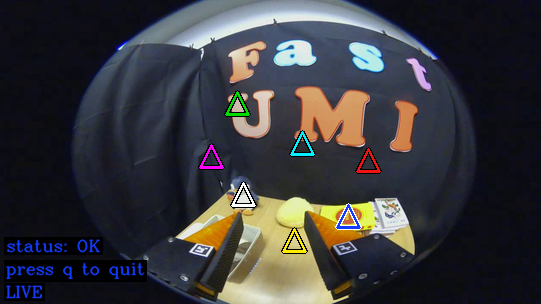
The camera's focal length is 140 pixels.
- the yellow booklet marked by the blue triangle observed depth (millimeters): 497
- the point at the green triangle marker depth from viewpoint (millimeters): 831
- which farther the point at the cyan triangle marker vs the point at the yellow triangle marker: point at the cyan triangle marker
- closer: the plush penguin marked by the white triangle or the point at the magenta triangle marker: plush penguin marked by the white triangle
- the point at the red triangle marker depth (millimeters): 583
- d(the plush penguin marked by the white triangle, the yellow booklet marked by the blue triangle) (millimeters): 516
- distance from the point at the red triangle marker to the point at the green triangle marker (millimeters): 853
